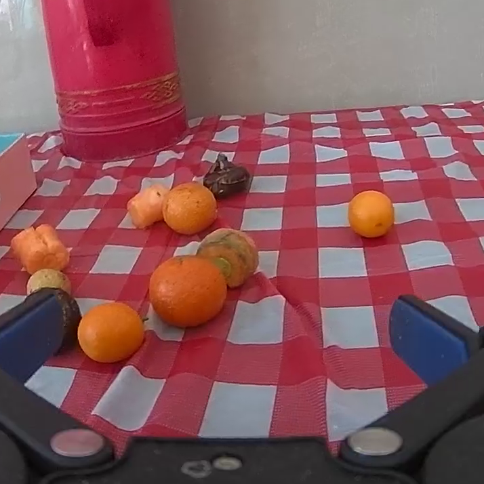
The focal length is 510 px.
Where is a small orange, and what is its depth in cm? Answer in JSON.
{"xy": [110, 332], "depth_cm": 23.8}
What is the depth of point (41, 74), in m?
0.661
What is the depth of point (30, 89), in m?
0.670
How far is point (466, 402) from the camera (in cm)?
6.4
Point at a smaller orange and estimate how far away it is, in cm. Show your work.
Location: (190, 209)
Edges: (163, 207), (216, 207)
Size in pixels = 216 - 163 = 53 px
True size: about 3.8 cm
Depth = focal length * true size / size in pixels = 510 * 3.8 / 53 = 36.6 cm
